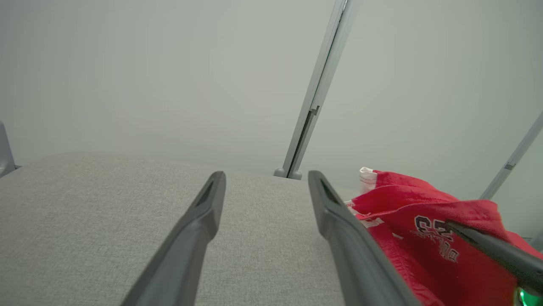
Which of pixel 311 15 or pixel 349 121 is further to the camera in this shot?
pixel 349 121

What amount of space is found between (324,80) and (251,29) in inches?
11.08

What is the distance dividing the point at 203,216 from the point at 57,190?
343mm

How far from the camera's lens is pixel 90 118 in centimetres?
66.0

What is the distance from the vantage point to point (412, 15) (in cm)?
64.1

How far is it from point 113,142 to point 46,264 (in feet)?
2.087

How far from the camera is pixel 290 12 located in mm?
603

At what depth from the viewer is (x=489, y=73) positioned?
753 mm

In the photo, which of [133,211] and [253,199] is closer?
[133,211]

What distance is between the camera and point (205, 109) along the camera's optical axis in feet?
2.288

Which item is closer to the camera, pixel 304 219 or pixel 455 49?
pixel 304 219

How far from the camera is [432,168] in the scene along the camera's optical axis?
92.1 centimetres

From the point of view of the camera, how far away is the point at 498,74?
75.7 cm

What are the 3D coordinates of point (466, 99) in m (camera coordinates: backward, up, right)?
(-0.791, 0.250, 0.772)

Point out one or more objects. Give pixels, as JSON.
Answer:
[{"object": "garment", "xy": [424, 221]}]

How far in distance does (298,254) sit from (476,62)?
987mm

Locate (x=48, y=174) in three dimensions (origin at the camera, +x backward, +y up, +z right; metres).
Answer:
(-0.310, -0.017, -0.347)

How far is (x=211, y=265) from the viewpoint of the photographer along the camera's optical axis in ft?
0.752
